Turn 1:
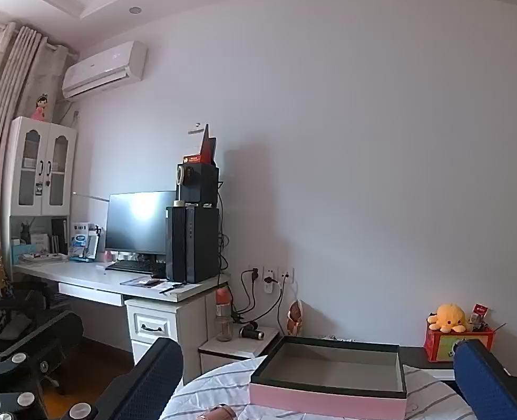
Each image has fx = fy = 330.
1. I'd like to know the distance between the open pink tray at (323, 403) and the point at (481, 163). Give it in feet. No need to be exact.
approximately 5ft
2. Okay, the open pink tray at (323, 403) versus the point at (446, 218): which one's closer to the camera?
the open pink tray at (323, 403)
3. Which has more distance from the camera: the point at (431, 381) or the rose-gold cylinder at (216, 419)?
the point at (431, 381)
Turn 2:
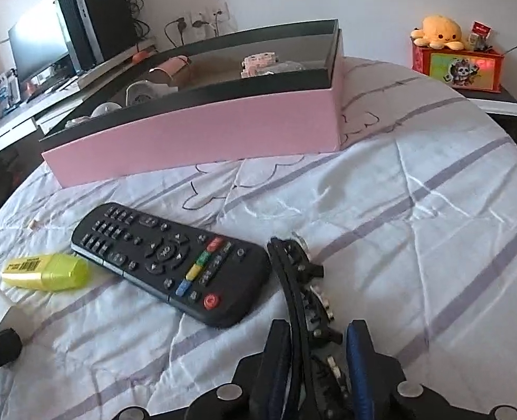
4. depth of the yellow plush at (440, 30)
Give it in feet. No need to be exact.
approximately 3ft
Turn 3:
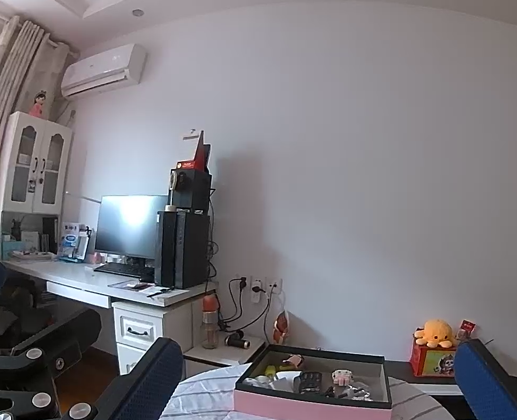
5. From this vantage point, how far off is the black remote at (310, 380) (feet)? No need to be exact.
approximately 2ft
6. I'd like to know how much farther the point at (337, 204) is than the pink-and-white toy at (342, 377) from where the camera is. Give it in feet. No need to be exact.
approximately 3ft
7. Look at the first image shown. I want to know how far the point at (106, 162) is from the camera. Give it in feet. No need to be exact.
approximately 7ft
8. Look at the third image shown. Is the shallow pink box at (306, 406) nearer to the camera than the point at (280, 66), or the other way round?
the shallow pink box at (306, 406)
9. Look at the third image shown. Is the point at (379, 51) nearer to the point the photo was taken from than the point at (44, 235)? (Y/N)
Y
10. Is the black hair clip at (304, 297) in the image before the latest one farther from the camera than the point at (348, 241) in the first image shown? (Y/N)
N
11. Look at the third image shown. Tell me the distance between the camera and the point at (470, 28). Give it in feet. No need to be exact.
approximately 5ft
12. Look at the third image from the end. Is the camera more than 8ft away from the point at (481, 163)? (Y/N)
N
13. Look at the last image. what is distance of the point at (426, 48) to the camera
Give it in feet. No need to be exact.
approximately 5ft
